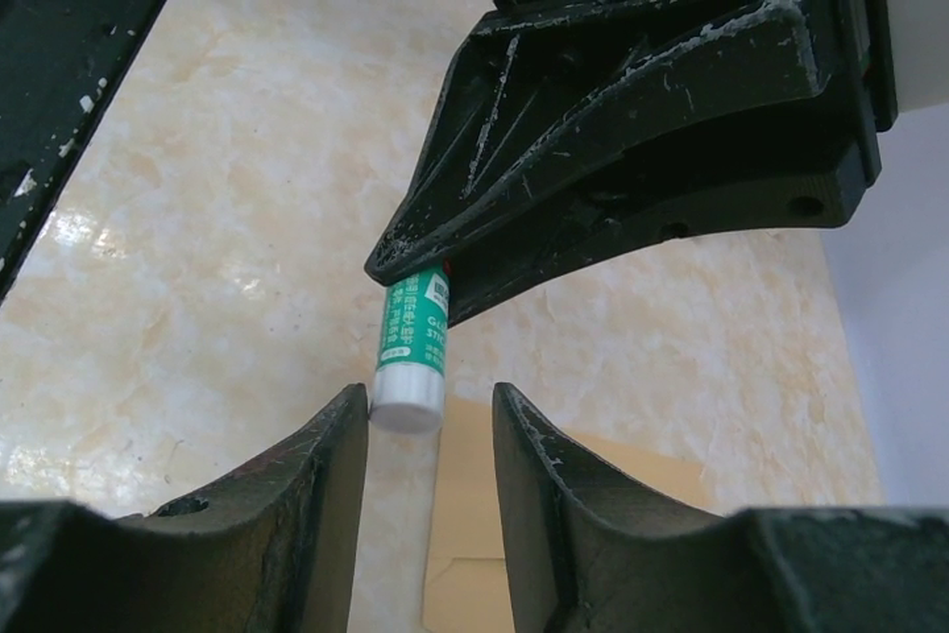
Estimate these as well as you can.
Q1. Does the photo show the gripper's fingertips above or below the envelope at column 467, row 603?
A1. Above

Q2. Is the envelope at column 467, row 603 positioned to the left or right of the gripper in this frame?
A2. Right

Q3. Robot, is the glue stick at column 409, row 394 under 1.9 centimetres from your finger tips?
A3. Yes

